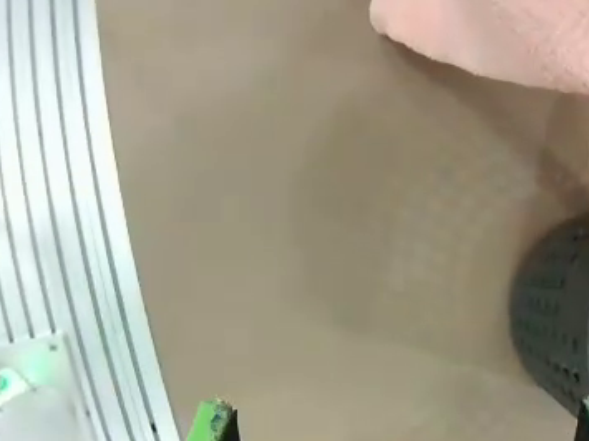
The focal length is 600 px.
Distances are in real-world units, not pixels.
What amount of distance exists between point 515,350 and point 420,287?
122mm

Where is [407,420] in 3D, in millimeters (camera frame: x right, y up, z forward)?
(108, -196, 558)

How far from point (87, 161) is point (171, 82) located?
194mm

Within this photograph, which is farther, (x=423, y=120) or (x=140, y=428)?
(x=140, y=428)

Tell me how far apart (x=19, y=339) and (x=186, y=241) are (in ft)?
0.972

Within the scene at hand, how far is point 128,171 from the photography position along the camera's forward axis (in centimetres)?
54.7

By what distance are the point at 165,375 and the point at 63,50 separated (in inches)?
16.11

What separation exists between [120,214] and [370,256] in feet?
0.994

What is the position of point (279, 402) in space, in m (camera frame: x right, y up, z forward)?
(-0.017, -0.171, 0.551)

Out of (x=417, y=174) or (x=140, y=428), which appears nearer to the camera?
(x=417, y=174)

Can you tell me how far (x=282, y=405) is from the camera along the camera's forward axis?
55.1 centimetres

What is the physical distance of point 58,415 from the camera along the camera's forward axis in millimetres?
640

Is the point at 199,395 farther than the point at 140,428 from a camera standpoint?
No

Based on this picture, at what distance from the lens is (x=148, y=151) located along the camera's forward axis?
0.548 m

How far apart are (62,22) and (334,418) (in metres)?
0.558

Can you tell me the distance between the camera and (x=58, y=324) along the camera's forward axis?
2.222 ft

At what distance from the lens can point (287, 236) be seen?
55.3 cm

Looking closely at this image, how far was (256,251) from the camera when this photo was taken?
55.2 centimetres

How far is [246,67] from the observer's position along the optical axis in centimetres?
55.3

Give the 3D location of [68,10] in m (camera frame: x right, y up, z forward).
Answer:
(-0.285, 0.259, 0.681)

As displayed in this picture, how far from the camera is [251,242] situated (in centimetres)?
55.1
